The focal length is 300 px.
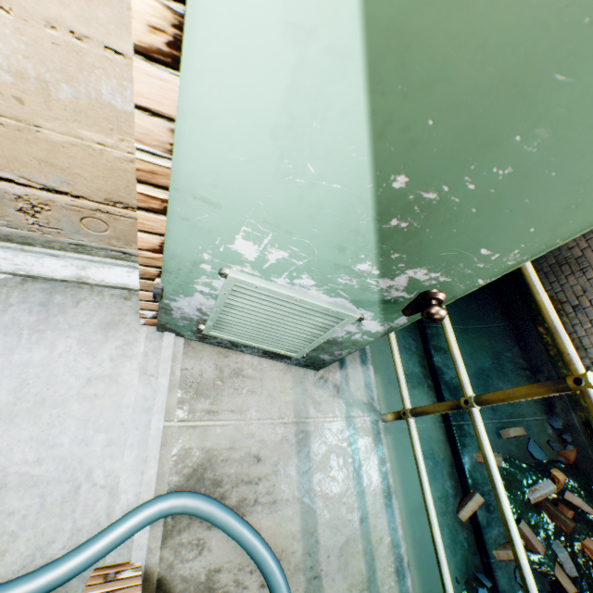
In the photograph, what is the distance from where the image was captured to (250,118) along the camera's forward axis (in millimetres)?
649

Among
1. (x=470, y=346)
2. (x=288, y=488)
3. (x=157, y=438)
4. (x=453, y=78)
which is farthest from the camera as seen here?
(x=470, y=346)

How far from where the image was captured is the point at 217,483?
1547 mm

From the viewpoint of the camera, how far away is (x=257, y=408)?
1.80m

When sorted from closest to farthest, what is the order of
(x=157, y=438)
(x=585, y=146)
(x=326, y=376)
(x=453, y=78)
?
(x=453, y=78), (x=585, y=146), (x=157, y=438), (x=326, y=376)

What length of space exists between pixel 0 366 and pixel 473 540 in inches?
167

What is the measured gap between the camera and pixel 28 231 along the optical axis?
1424mm

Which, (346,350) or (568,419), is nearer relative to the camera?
(346,350)

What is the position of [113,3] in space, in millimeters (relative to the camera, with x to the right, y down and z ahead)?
(-456, -731, 739)

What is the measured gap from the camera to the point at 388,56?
1.75 feet

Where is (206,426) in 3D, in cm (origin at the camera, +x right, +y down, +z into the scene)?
(-50, 72, 164)

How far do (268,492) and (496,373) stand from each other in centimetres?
369

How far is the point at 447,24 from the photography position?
0.49 m

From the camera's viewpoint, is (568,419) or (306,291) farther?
(568,419)

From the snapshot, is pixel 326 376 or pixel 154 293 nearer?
pixel 154 293

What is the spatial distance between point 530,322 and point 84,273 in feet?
16.7

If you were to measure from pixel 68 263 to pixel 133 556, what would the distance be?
1.44 meters

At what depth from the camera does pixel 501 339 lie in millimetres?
4191

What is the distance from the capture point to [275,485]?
5.42ft

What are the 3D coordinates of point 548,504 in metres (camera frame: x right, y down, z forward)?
(2.74, 2.27, 3.23)

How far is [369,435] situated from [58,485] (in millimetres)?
1706

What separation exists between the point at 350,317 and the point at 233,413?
951 millimetres

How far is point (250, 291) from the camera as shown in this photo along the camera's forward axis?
124 centimetres
